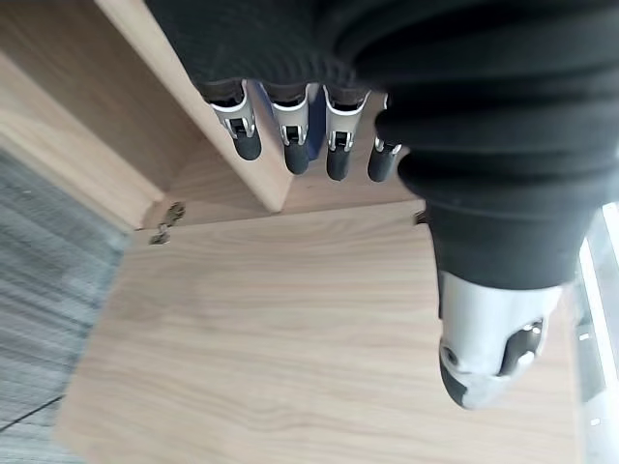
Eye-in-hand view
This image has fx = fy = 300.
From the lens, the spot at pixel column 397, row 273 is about 38.9 centimeters away.
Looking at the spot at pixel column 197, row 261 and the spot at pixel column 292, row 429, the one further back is the spot at pixel column 197, row 261.
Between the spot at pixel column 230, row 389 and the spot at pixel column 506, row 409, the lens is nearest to the spot at pixel column 506, row 409.
